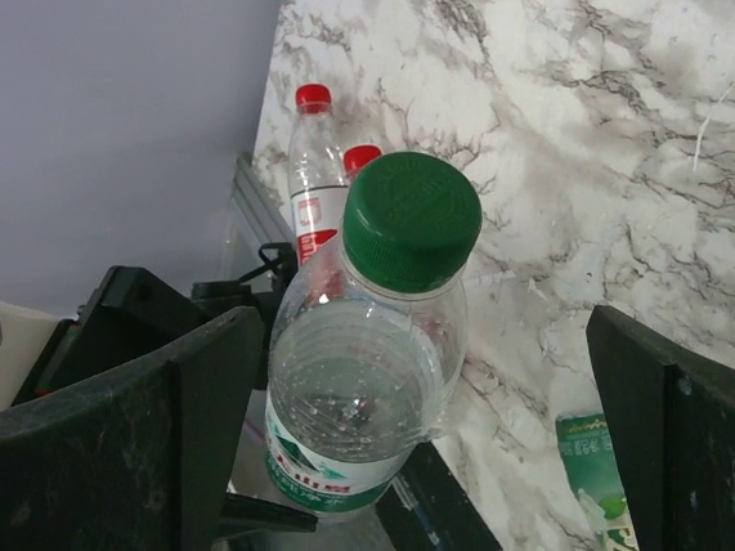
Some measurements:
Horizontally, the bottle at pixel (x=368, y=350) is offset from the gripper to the left.
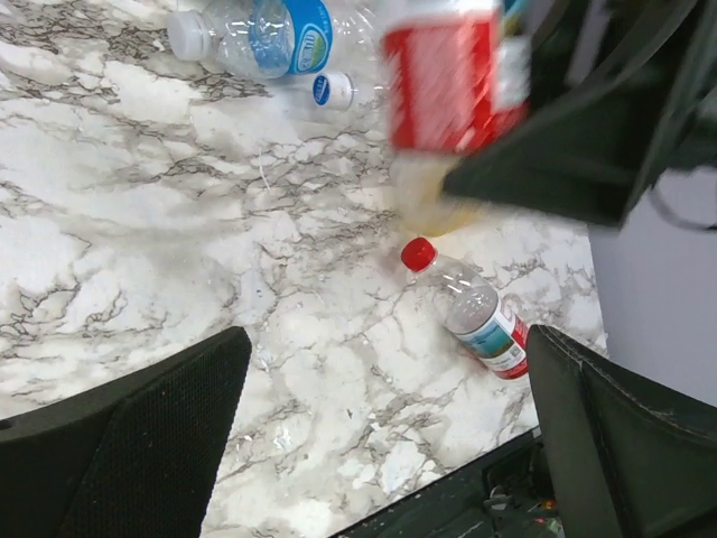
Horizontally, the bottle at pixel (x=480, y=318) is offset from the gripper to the right.
